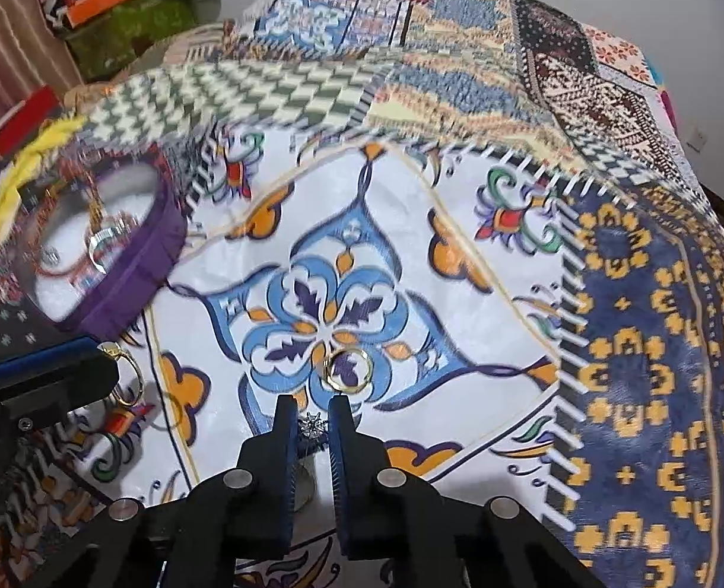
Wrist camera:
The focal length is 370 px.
Depth check: which is nearer the camera, point (308, 82) or point (3, 399)?
point (3, 399)

Distance to point (355, 276) exceeds distance to point (20, 434) by how much, in millimeters? Digits only.
89

In this picture, how far from the camera is point (386, 472), in millimeters? Digits only.
79

